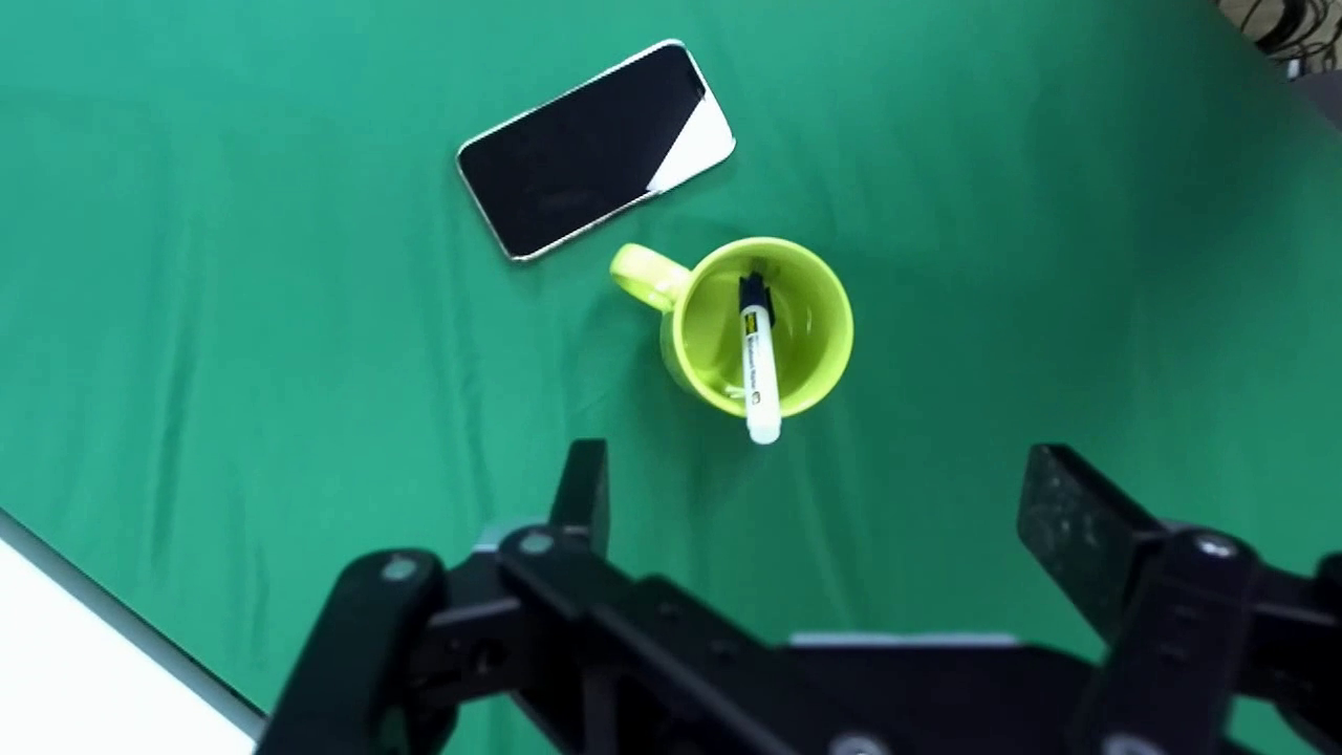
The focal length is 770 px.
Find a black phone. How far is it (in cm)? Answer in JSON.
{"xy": [578, 146], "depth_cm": 43.5}
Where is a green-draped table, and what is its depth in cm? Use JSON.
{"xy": [263, 366], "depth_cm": 42.4}
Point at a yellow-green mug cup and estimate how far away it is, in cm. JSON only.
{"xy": [814, 324], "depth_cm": 40.7}
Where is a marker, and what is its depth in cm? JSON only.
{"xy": [761, 366], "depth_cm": 36.3}
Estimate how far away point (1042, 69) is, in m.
0.467
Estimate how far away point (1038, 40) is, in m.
0.467
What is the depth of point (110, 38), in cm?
41.2
